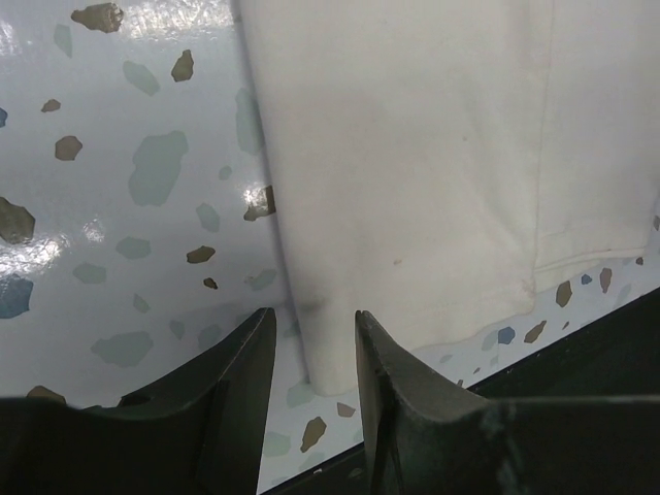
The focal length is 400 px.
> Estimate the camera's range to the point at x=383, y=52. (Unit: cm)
Looks like 15.4 cm.
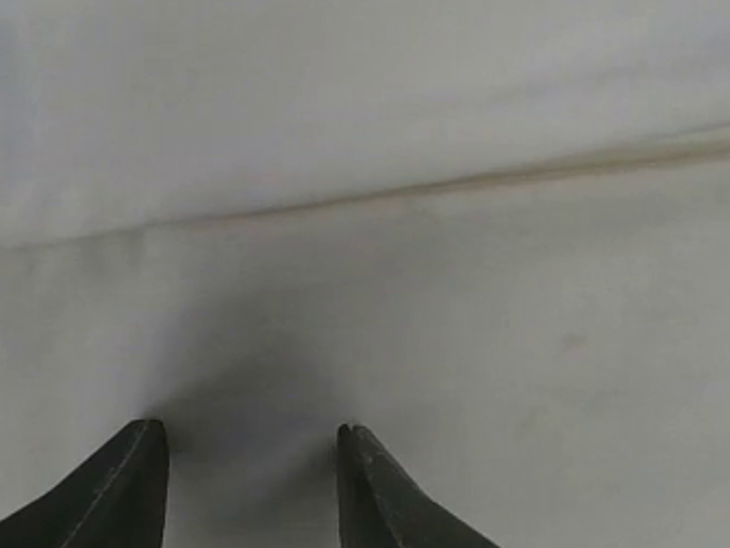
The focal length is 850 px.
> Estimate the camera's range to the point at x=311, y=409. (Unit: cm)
Looks like 15.2 cm.
